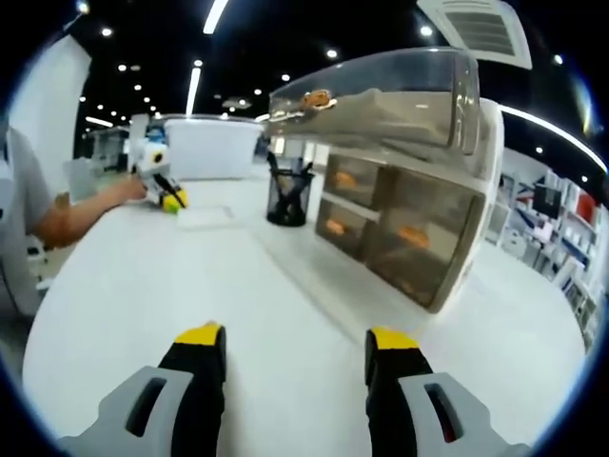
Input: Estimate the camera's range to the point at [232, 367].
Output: 10.8 cm
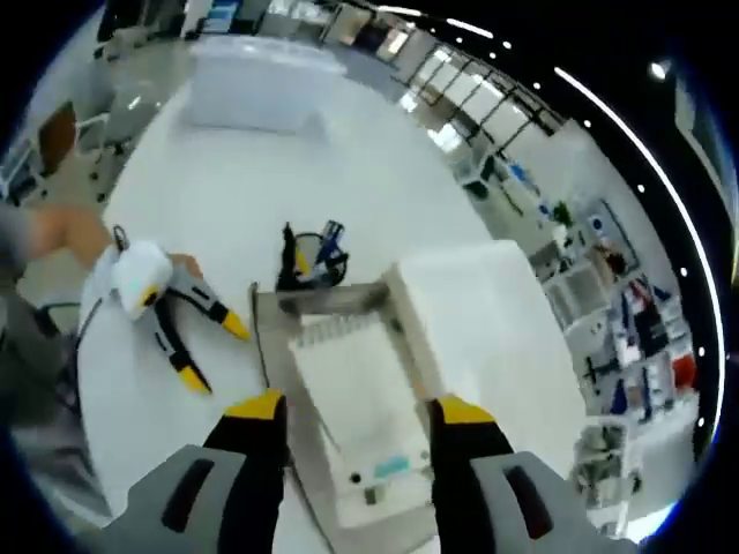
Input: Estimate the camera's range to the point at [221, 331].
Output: 30.2 cm
